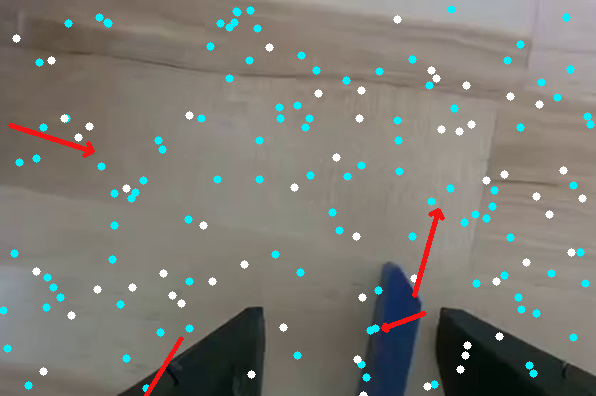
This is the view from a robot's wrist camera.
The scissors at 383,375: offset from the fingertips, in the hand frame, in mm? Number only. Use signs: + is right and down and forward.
4, 4, -12
